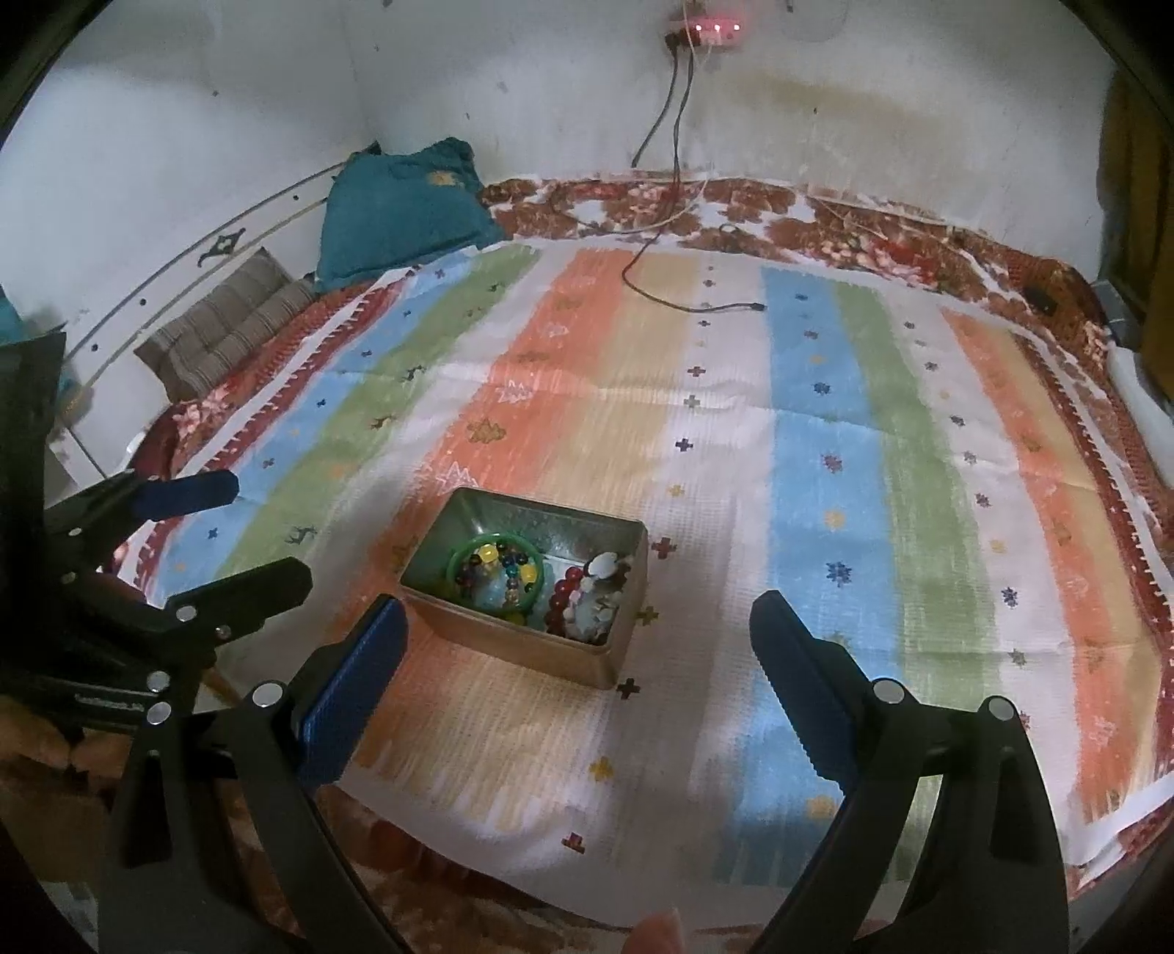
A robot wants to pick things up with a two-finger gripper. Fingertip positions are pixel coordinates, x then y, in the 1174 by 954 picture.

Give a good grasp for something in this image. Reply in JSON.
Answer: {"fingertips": [[557, 567], [558, 500]]}

